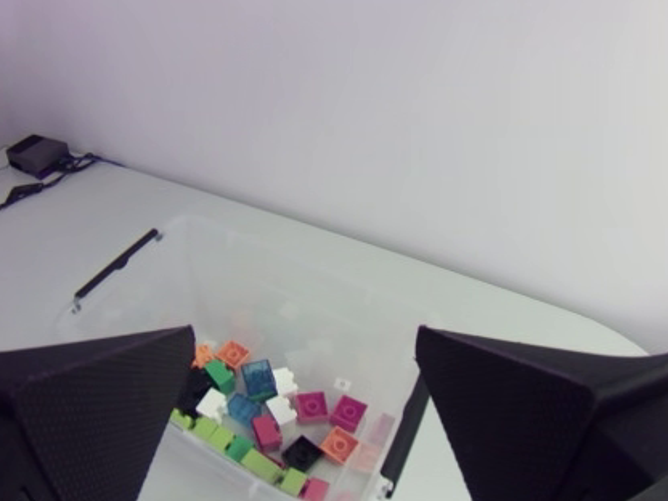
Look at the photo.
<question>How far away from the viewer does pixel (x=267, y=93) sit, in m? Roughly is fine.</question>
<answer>I'd say 0.54 meters.</answer>
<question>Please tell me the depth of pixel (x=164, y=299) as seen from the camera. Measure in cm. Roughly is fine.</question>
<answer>Its depth is about 36 centimeters.</answer>
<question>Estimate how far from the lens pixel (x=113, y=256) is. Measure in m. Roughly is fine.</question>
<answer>That's 0.54 meters.</answer>
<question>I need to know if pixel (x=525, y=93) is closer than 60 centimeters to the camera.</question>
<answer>Yep</answer>
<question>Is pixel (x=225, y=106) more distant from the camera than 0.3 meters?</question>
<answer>Yep</answer>
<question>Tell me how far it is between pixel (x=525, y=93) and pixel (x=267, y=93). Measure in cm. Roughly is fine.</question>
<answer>About 39 centimeters apart.</answer>
